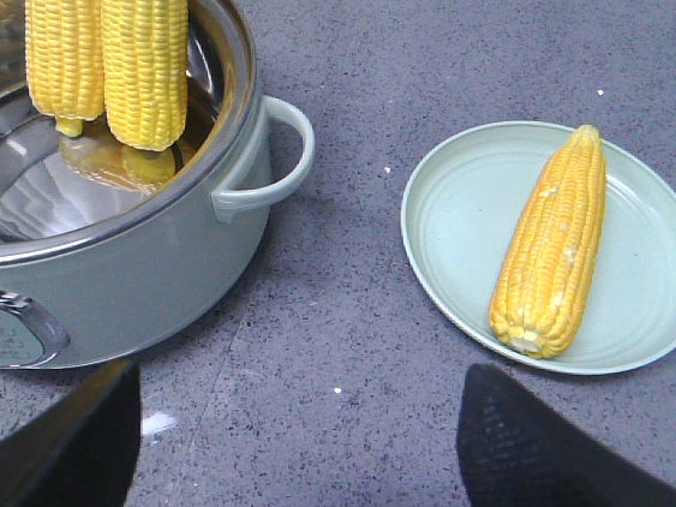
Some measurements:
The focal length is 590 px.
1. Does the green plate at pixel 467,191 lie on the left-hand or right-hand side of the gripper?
right
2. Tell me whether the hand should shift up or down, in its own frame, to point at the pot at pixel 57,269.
down
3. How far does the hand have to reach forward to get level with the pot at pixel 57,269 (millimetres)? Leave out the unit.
143
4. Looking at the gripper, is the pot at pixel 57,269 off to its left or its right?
left
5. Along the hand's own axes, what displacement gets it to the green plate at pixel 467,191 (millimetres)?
121 to the right, 39 down and 320 forward
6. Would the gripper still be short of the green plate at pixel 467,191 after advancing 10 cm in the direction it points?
Yes.
